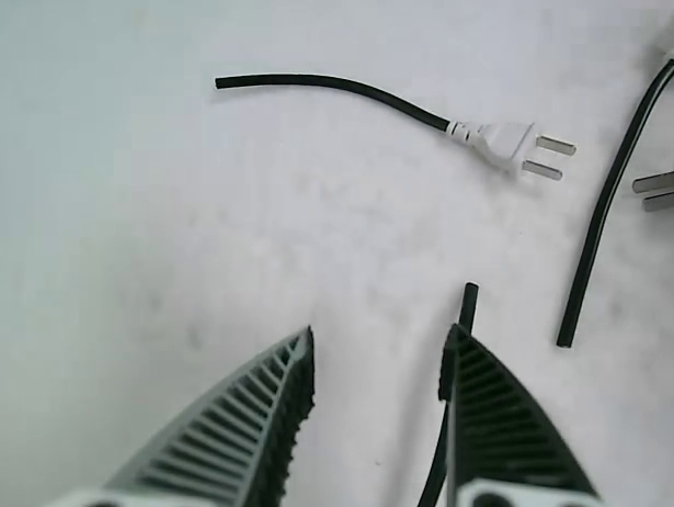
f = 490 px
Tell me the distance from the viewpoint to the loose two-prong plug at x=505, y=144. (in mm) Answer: ~208 millimeters.
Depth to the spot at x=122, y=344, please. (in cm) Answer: ~22.6 centimeters.
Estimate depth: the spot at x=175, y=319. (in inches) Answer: ~8.8 inches.
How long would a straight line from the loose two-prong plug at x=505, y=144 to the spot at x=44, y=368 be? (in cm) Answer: ~22.9 centimeters.
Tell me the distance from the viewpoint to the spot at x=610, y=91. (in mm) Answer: ~218 millimeters.
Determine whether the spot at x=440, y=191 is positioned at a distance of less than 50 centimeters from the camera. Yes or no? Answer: Yes.
